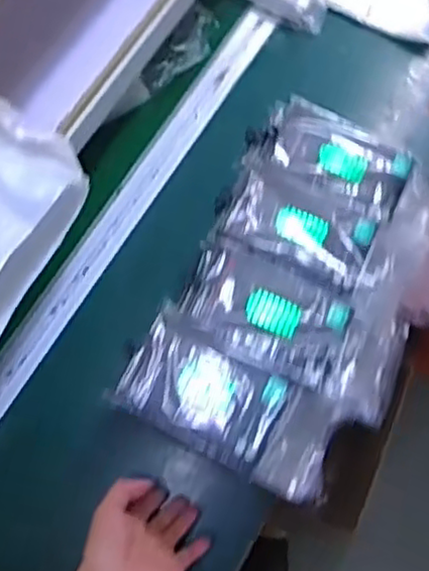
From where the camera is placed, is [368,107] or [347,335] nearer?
[347,335]

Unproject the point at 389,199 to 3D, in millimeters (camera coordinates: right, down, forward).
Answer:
(166, -82, 656)

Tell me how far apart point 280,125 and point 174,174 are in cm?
20.7

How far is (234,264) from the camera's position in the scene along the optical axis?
0.626 metres

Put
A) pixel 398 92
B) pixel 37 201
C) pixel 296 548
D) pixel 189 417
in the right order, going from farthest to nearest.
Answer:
pixel 296 548 > pixel 398 92 > pixel 189 417 > pixel 37 201

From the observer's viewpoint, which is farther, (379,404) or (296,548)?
(296,548)

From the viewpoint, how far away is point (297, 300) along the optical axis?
621mm

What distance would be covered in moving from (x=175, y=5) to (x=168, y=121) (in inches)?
8.13

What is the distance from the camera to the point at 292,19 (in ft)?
2.932

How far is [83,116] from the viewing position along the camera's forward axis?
63.1cm

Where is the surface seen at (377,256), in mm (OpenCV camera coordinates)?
(151, -27, 649)

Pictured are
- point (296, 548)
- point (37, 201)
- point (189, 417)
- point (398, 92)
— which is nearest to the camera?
point (37, 201)

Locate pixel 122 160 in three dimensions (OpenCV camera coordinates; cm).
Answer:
(-11.4, -15.5, 86.3)

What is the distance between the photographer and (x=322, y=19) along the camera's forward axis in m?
0.888

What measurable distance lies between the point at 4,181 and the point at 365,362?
0.345m

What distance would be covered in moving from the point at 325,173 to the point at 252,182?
0.226 feet

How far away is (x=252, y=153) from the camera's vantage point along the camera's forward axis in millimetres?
680

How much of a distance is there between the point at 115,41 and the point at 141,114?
0.234 m

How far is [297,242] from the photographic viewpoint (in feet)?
2.056

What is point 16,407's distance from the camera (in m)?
0.779

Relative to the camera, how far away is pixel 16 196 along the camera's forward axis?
1.550ft

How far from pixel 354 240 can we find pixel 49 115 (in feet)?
0.969

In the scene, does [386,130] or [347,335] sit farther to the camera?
[386,130]
